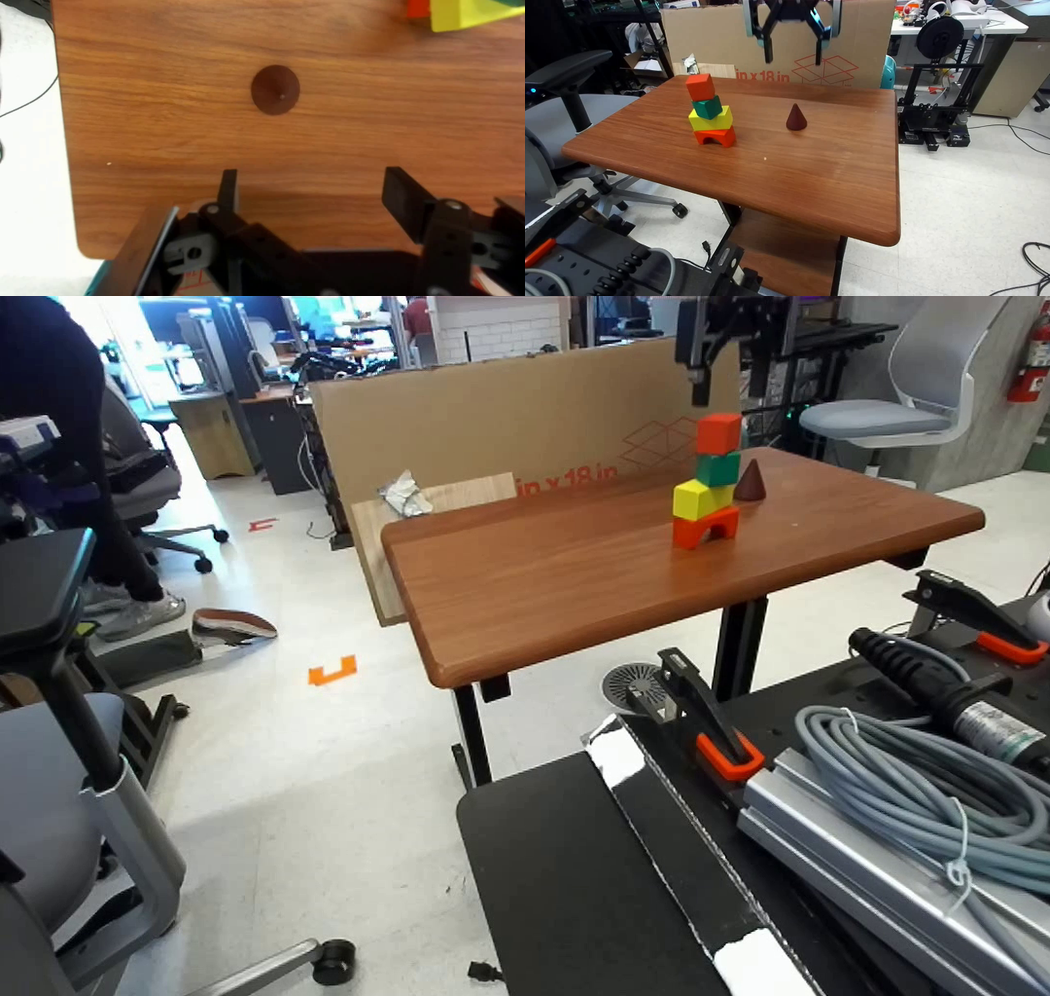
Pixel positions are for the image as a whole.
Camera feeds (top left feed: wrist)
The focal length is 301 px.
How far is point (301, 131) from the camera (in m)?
0.249
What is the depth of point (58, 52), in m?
0.224
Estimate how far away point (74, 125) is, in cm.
24.1
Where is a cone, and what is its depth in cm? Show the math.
Position in the image: (273, 90)
Endpoints: (275, 64), (275, 115)
Apparent size = 115 - 64 = 51 px
Actual size ≈ 3.9 cm
Depth = focal length * actual size / apparent size = 301 * 3.9 / 51 = 23.0 cm
